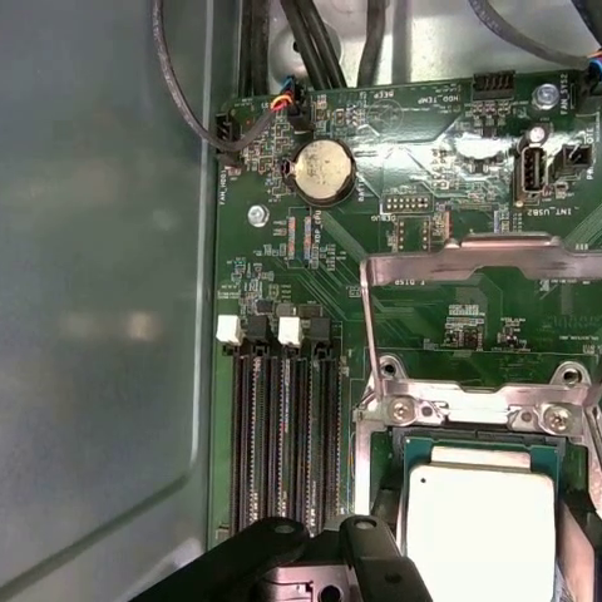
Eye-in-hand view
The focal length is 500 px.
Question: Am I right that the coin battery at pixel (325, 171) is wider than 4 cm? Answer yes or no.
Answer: no

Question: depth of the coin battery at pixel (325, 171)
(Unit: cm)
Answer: roughly 16.5 cm

